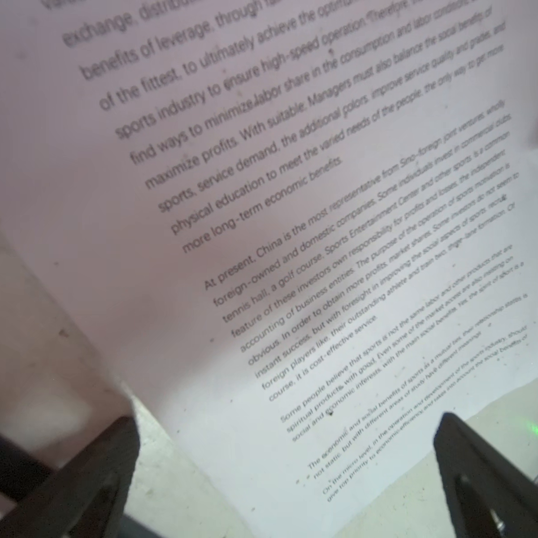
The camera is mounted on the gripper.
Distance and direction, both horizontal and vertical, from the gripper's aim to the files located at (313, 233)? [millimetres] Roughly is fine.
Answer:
13 right, 50 up
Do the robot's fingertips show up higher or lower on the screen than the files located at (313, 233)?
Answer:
lower
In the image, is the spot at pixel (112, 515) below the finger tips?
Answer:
yes
